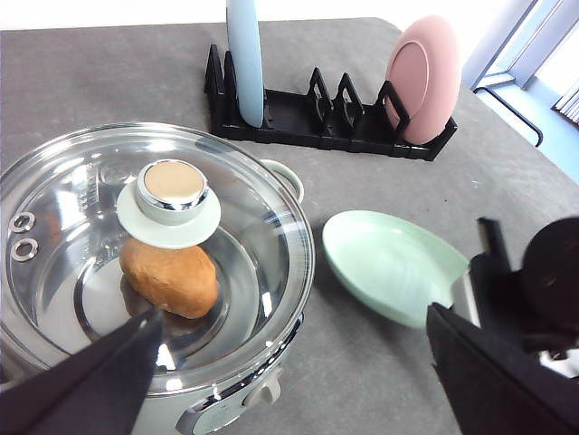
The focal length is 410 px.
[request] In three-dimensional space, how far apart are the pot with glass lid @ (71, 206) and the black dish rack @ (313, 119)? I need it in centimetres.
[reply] approximately 45 cm
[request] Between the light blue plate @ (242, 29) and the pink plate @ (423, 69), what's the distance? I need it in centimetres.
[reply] approximately 30 cm
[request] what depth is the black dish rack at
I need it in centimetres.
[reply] approximately 71 cm
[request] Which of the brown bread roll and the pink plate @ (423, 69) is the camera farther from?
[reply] the pink plate
